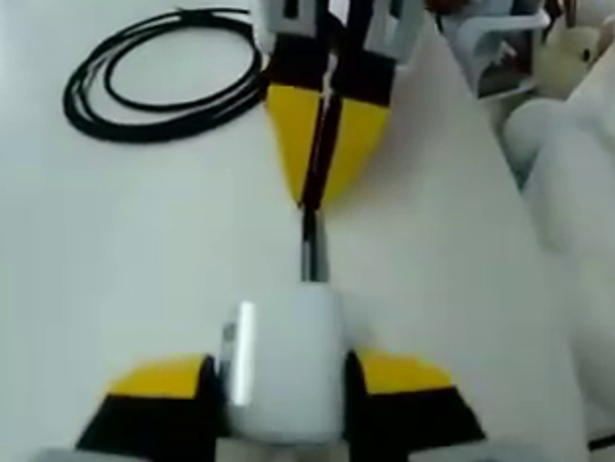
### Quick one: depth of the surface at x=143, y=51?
27.7 centimeters

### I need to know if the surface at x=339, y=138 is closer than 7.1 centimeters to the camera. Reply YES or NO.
NO

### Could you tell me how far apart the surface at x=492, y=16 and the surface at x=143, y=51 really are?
73.5 centimeters

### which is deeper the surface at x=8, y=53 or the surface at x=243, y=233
The surface at x=8, y=53

